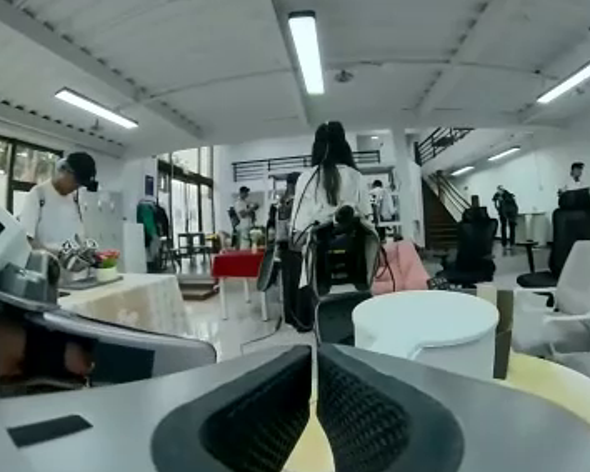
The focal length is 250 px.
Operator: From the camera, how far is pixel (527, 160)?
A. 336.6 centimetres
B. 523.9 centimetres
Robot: A
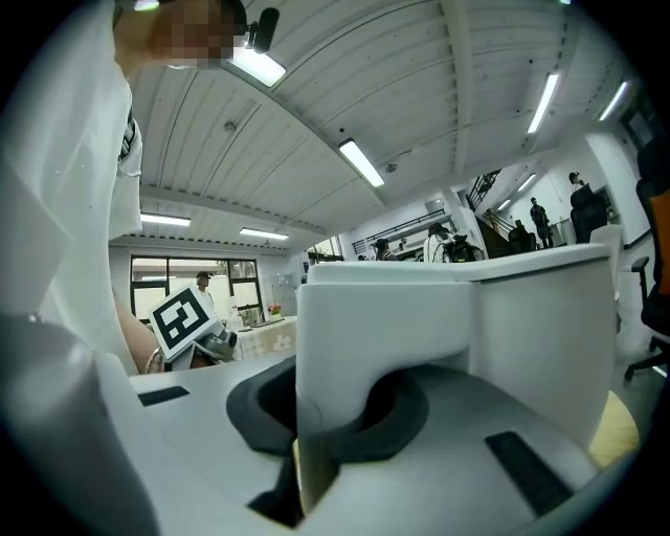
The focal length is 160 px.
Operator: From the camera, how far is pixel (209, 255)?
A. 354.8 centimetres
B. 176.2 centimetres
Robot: A
